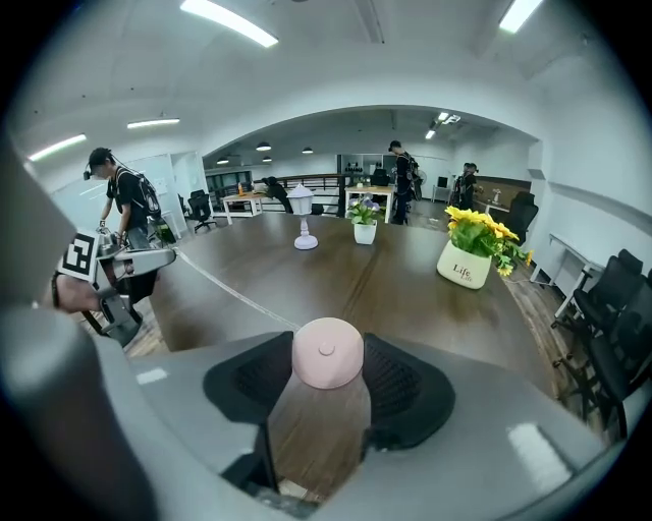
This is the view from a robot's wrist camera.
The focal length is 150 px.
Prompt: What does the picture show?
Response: A fisheye view from a gripper over a dark wooden table with potted flowers and a small white lamp-like ornament, in a large office where people wearing backpacks and headgear are standing.

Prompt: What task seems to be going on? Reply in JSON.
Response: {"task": "handling a round pink object with a gripper at a table"}

Prompt: Looking at this photo, what's the depth of the surface at (454, 243)?
Response: Estimated at 0.299 m.

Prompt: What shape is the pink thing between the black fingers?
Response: Round, like a disc

